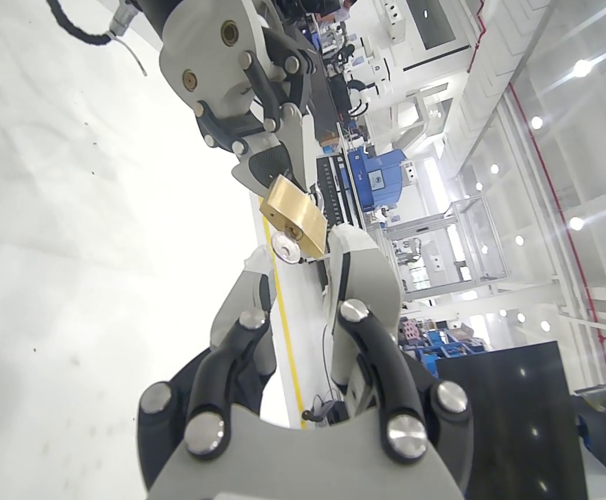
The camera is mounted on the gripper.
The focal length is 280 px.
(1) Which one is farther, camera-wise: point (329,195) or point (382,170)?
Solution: point (382,170)
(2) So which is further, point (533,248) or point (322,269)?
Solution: point (533,248)
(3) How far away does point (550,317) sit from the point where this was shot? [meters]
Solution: 4.65
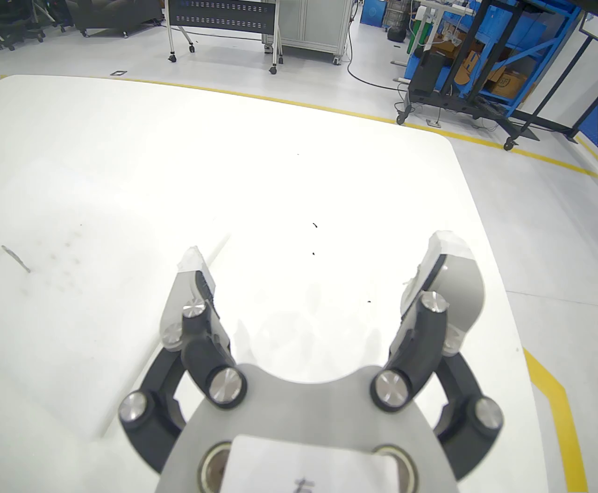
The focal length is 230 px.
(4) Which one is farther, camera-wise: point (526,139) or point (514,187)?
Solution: point (526,139)
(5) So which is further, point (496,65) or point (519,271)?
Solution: point (496,65)
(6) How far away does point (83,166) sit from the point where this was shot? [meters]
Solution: 0.32
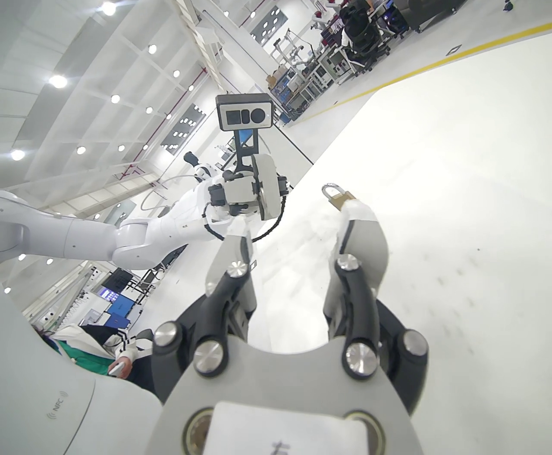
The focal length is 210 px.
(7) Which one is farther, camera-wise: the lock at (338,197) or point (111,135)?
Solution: point (111,135)
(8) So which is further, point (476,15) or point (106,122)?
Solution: point (106,122)
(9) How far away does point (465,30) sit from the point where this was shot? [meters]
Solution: 1.83
